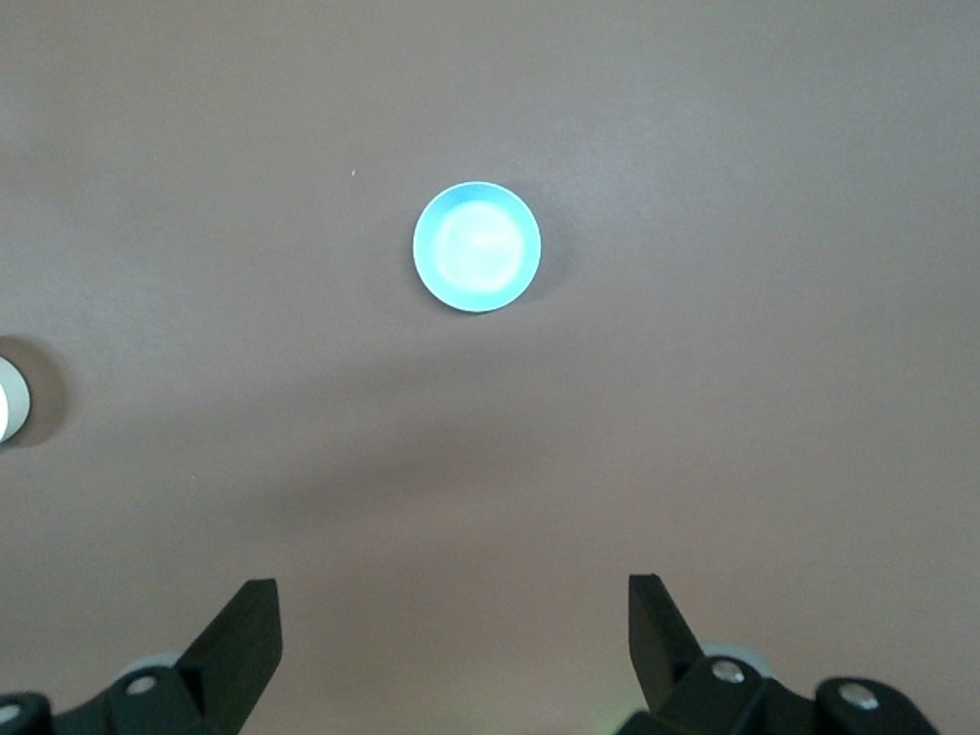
**How far does the blue bowl lie from the point of view of this shot?**
Roughly 23.3 inches

**the blue bowl, width**
Roughly 4.8 inches

